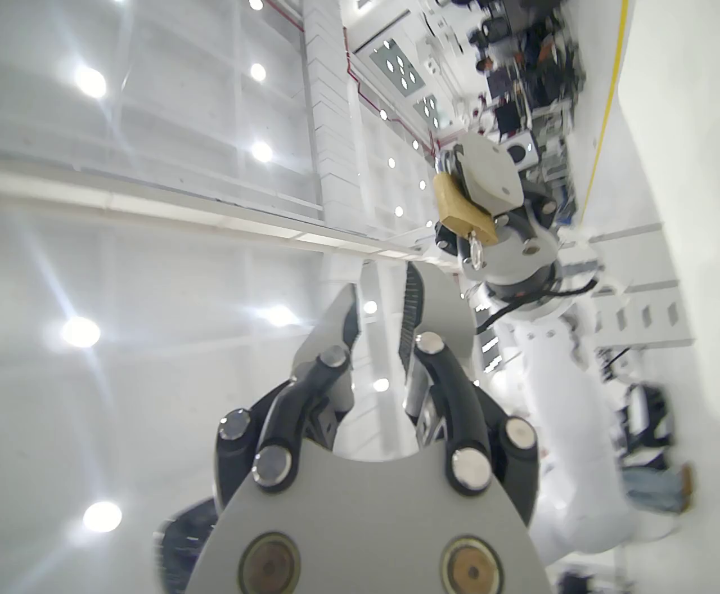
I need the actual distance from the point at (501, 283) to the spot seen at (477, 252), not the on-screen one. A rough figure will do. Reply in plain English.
Going straight from the point at (501, 283) to the spot seen at (477, 252) covers 72 mm.
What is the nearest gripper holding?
nothing
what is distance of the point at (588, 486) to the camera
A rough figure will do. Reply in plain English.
Relative to the camera, the point at (588, 486) sits at a depth of 318 mm.
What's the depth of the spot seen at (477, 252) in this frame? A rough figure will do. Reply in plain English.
The spot seen at (477, 252) appears at a camera distance of 211 mm.
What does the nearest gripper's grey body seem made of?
metal
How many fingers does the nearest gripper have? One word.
Two
